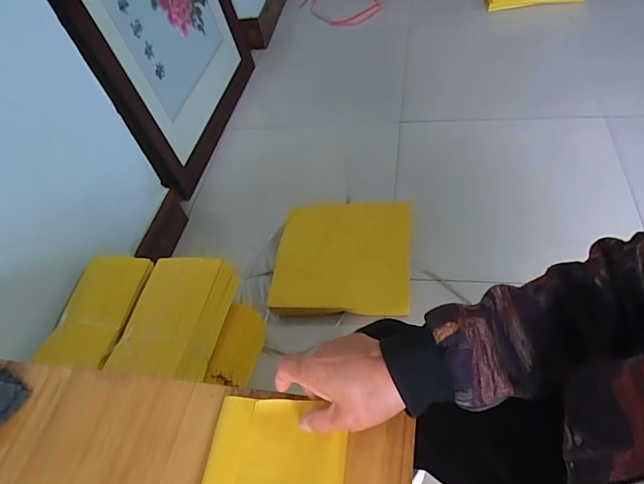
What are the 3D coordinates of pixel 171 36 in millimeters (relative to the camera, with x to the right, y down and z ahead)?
(-401, -547, 1212)

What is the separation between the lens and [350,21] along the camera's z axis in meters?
1.761

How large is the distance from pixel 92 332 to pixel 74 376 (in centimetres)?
32.7

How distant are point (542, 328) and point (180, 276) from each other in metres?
0.624

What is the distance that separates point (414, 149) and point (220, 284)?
2.629 feet

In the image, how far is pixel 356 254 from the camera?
3.388ft

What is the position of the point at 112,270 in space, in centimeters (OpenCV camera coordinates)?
(-38.4, 5.5, 81.5)

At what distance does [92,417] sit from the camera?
41.9cm

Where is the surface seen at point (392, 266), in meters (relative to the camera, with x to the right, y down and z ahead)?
(0.168, 0.060, 1.010)

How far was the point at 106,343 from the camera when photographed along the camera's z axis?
74.4 centimetres

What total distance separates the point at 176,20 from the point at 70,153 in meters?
0.500

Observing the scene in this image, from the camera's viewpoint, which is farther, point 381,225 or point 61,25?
point 381,225

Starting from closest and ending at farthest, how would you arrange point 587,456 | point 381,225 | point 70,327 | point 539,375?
point 587,456
point 539,375
point 70,327
point 381,225

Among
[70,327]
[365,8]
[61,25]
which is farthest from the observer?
[365,8]

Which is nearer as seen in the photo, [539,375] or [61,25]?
[539,375]

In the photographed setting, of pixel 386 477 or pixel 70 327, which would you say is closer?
pixel 386 477

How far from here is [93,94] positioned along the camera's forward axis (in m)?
0.932

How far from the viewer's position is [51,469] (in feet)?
1.300

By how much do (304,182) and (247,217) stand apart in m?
0.249

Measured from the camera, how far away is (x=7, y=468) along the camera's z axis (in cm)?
40.9

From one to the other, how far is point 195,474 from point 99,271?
539mm

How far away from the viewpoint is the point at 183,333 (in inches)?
29.00

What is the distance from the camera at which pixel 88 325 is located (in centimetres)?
75.3
